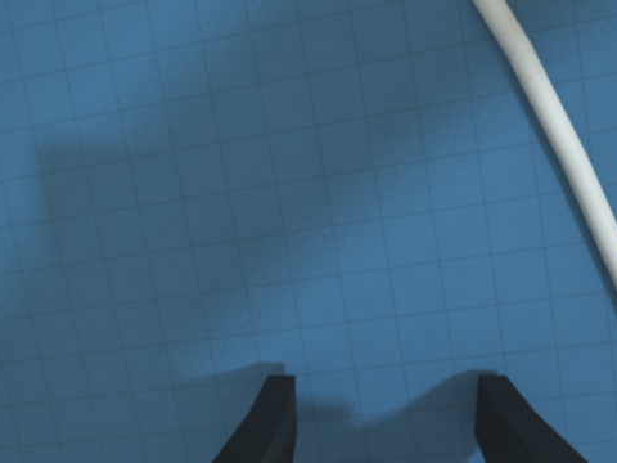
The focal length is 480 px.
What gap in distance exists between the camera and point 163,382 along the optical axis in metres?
0.146

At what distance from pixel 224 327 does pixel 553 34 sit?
116 mm

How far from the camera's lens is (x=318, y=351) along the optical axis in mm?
136

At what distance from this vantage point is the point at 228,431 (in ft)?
0.471

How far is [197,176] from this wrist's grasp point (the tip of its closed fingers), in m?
0.081

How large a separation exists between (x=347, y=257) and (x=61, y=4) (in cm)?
10.6

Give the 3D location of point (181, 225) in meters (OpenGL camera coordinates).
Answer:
(-0.036, 0.002, -0.139)

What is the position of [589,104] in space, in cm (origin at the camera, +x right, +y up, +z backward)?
(7.0, 3.1, -11.5)

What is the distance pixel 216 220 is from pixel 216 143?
21 mm

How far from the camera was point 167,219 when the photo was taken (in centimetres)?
14.0

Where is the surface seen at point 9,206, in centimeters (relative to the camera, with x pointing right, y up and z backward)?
(-8.8, 0.7, -14.9)

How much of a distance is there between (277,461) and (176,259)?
0.063 metres

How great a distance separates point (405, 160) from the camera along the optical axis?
12.5cm

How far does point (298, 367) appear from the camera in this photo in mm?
137

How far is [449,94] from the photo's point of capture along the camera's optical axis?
0.121m

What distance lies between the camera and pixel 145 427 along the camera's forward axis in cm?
14.9

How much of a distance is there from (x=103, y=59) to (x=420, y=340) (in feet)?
0.383

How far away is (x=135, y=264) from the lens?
0.143 metres

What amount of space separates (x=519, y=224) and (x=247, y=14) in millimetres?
90
